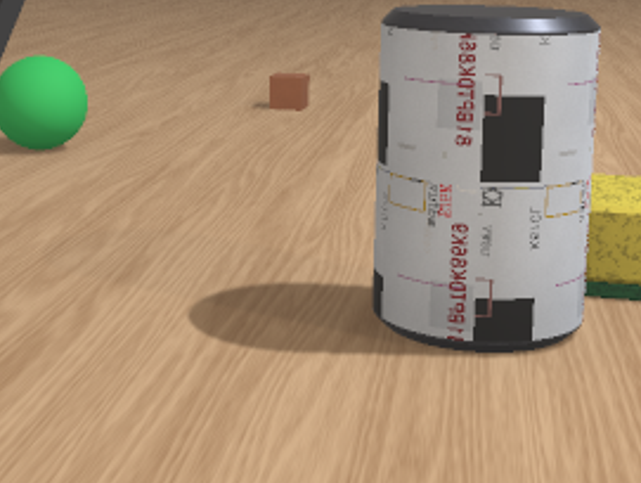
the ball at (39, 102) camera depth (centimetres): 72
the can at (483, 174) camera depth (centimetres): 40
the surface at (438, 200) camera depth (centimetres): 40
the surface at (580, 233) camera depth (centimetres): 42
the surface at (632, 308) camera depth (centimetres): 47
